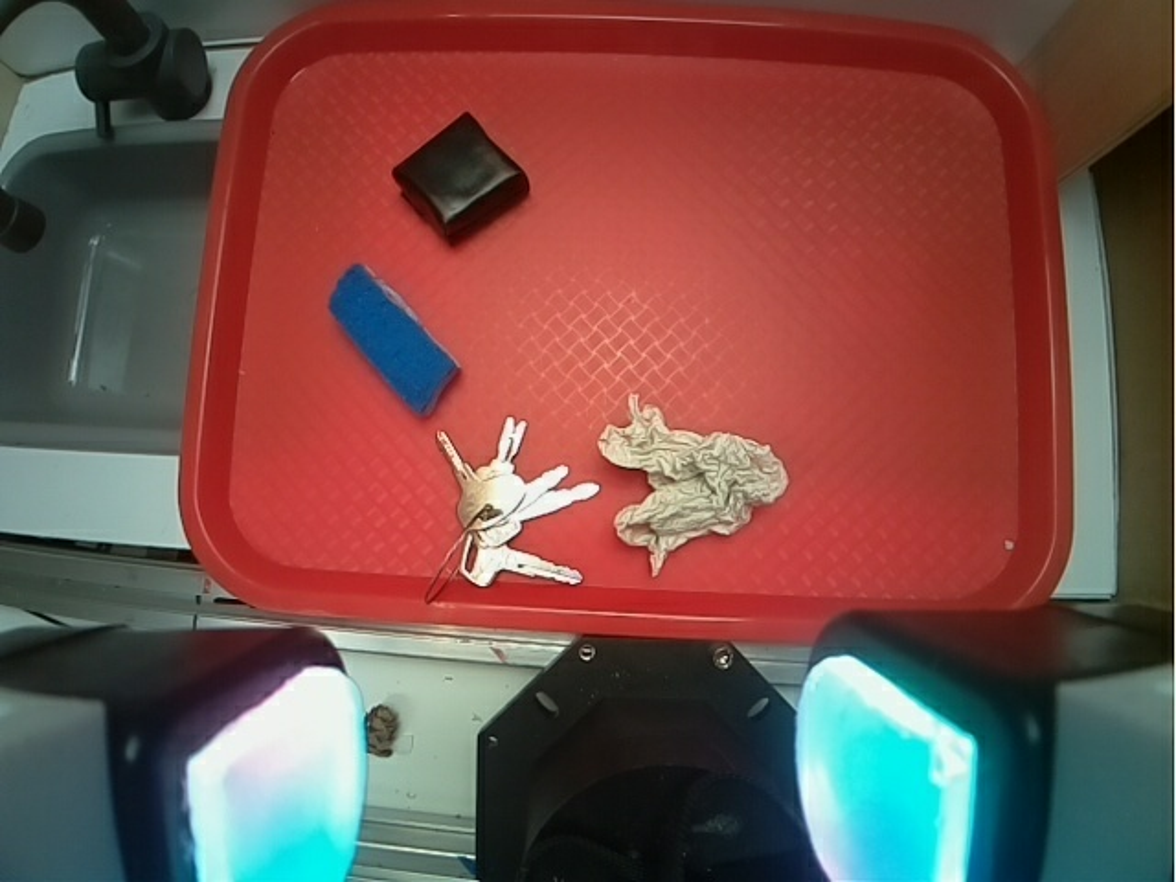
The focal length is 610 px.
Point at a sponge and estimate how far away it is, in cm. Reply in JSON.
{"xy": [394, 337], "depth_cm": 26.9}
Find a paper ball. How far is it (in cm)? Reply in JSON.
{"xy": [695, 484], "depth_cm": 25.8}
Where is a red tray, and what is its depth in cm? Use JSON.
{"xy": [882, 221], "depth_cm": 29.0}
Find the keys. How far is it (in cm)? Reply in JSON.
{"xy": [502, 511], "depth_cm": 27.6}
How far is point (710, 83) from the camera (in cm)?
29.8
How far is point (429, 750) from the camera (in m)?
0.29
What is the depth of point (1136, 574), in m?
0.27
